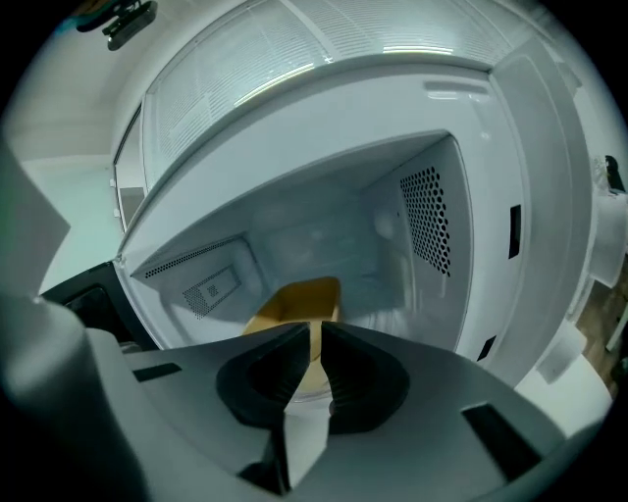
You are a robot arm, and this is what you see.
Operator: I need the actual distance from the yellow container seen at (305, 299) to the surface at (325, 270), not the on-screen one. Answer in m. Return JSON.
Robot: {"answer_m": 0.115}
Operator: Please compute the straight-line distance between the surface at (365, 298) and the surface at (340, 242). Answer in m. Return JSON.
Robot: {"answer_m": 0.130}
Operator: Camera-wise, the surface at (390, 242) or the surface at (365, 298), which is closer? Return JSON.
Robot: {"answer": "surface at (390, 242)"}
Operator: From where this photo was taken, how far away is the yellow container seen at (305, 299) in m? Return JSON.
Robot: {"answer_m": 0.241}
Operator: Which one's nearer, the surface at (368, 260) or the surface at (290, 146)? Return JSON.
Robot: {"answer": "surface at (290, 146)"}
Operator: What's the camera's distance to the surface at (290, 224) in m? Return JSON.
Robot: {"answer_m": 0.322}
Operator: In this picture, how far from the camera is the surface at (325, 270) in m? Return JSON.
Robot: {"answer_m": 0.342}
